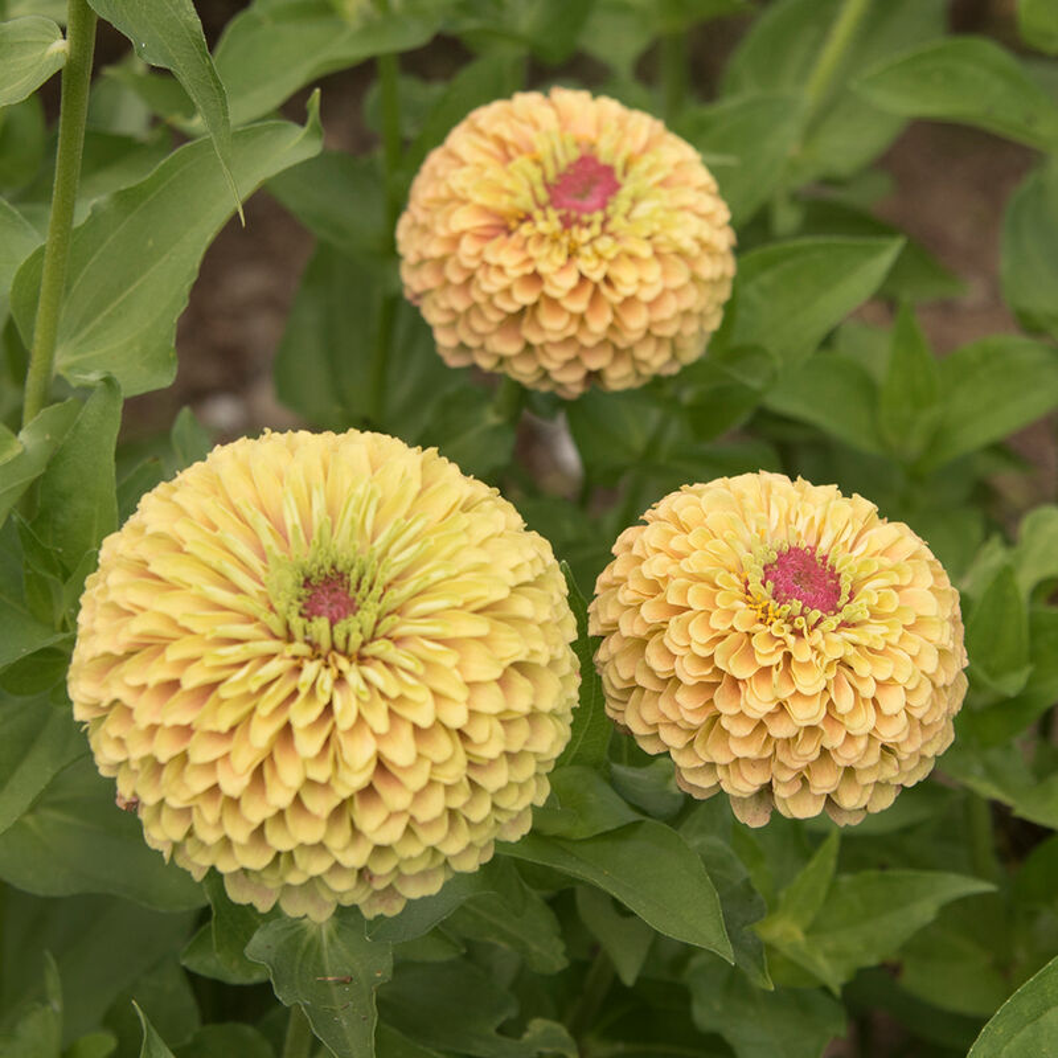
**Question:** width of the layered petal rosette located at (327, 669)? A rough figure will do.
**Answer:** 3 inches

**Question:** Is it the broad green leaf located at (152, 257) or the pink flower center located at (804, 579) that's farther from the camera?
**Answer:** the broad green leaf

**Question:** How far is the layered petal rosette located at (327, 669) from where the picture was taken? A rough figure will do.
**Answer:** 13 inches

